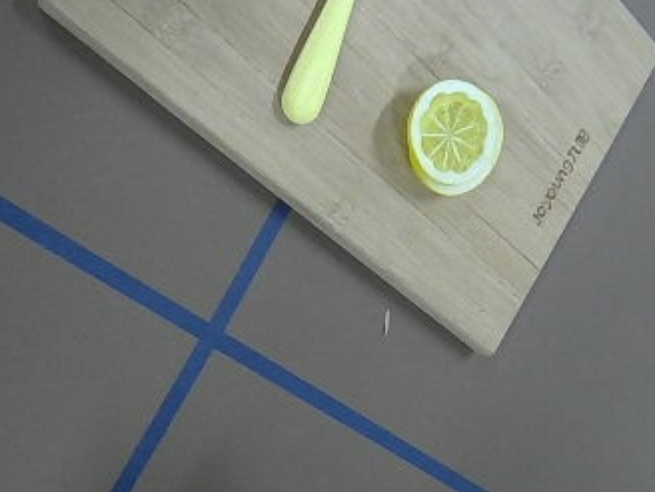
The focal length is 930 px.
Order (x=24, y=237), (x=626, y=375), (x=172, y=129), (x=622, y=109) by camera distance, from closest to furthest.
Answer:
(x=24, y=237), (x=172, y=129), (x=622, y=109), (x=626, y=375)

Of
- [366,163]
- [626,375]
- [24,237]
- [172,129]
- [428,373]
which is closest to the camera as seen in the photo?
[24,237]

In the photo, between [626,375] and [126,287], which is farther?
[626,375]

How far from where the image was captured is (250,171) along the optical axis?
1.603 feet

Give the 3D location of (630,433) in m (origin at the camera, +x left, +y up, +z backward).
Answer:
(-0.221, -0.136, -0.668)

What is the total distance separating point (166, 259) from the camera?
1.577 ft

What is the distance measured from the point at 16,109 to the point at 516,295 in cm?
31.6

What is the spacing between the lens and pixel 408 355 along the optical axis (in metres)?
0.562

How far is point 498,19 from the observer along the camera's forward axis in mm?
556

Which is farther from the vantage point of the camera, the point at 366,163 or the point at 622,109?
the point at 622,109

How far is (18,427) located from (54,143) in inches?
5.43

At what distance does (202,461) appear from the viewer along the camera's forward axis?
0.500 m

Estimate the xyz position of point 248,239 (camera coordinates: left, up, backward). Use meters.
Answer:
(0.042, 0.004, -0.503)

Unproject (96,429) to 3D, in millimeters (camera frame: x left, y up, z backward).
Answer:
(117, -93, -470)

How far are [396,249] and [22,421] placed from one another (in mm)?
221

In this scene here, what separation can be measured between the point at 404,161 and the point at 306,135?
0.065 m

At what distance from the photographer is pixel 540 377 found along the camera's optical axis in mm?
619

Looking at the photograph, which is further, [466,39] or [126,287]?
[466,39]

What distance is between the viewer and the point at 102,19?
17.30 inches

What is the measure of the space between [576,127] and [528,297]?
0.373 feet

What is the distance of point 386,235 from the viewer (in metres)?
0.530

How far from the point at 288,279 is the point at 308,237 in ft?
0.086

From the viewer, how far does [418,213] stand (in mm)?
539
